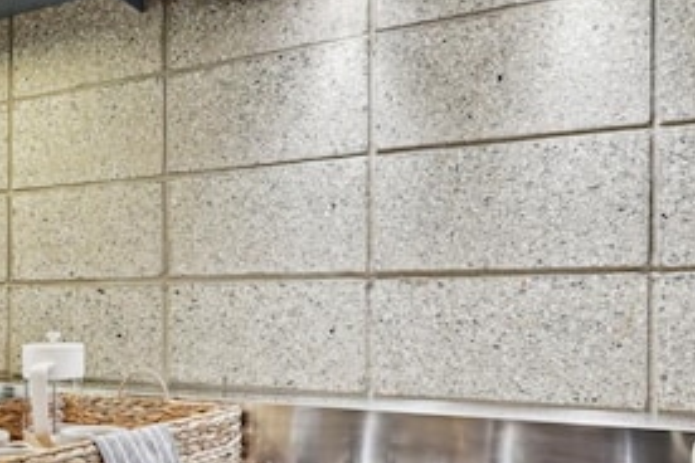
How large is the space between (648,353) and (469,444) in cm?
26

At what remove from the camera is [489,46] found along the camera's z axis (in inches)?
50.8

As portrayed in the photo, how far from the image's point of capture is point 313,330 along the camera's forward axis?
1.33 metres

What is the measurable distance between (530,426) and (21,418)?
0.76 metres

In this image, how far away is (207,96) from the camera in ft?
4.72

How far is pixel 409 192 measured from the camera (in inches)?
51.3

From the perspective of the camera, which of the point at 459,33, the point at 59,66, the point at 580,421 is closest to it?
the point at 580,421

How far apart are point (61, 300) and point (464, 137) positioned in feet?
2.67

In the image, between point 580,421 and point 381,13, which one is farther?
point 381,13

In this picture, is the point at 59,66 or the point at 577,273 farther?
the point at 59,66

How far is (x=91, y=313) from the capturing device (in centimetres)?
148

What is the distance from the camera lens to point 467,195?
4.17ft

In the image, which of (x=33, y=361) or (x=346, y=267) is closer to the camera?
(x=33, y=361)

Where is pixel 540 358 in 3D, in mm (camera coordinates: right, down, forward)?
(265, 186, 1211)

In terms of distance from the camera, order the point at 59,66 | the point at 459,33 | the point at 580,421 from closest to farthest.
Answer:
the point at 580,421, the point at 459,33, the point at 59,66

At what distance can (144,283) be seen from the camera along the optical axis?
4.76ft

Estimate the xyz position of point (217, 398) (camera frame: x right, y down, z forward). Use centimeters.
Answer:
(-22, 28, 133)

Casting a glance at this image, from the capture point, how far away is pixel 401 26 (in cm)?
134

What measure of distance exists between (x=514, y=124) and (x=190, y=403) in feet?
2.10

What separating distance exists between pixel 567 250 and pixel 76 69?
960mm

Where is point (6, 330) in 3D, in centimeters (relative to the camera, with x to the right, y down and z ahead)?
(-71, 20, 155)

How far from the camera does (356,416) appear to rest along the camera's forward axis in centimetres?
119

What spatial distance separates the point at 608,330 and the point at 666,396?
0.36ft
